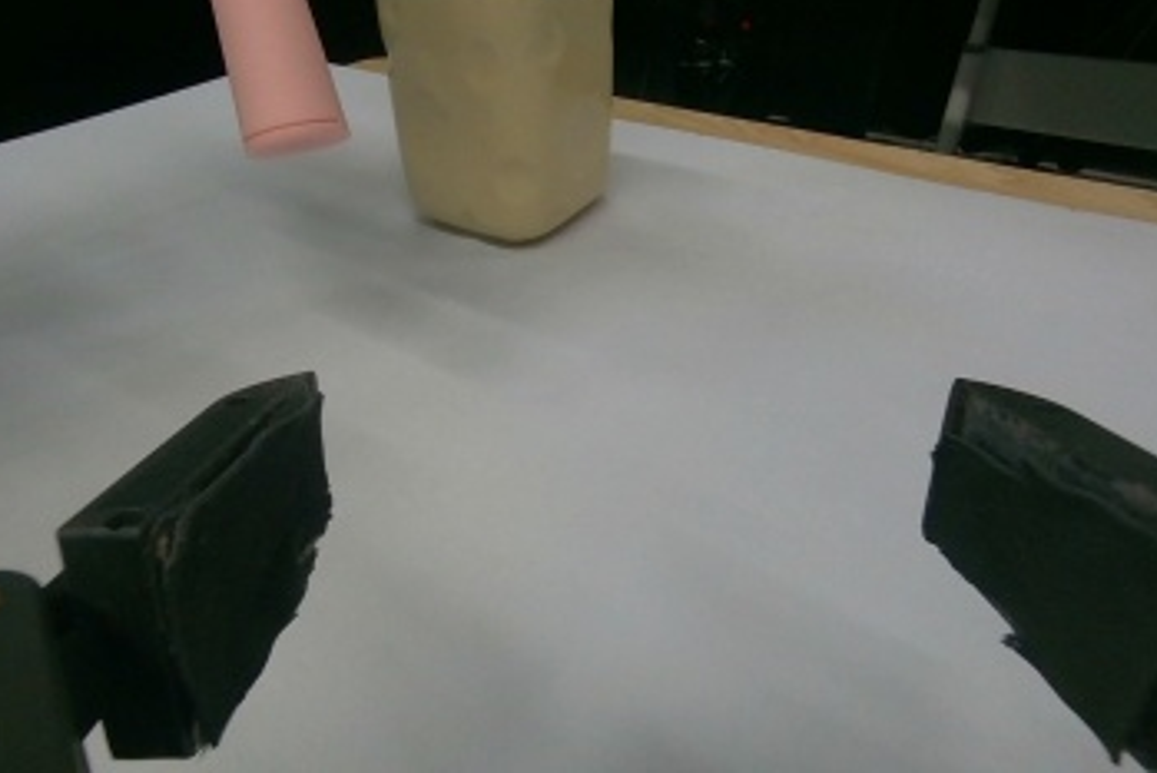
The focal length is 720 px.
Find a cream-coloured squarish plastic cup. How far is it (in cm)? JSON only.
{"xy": [498, 41], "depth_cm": 27.7}
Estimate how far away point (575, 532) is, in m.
0.203
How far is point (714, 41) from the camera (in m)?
1.769
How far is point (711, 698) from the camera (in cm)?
16.4
